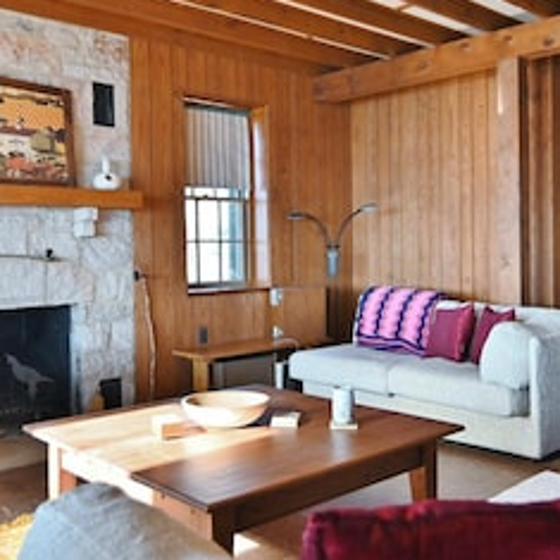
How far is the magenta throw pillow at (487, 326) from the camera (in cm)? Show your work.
Endpoints: (513, 308), (469, 360)
Real size ~ 40.5 cm
Size in the image = sqrt((513 - 469)**2 + (360 - 308)**2) = 68 px
Focal length ~ 710 px
Depth = focal length * real size / size in the image = 710 * 40.5 / 68 = 422.9 cm
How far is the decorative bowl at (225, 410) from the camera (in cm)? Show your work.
Endpoints: (181, 411), (269, 405)
Real size ~ 33.4 cm
Size in the image = sqrt((269 - 181)**2 + (411 - 405)**2) = 88 px
Depth = focal length * real size / size in the image = 710 * 33.4 / 88 = 269.5 cm
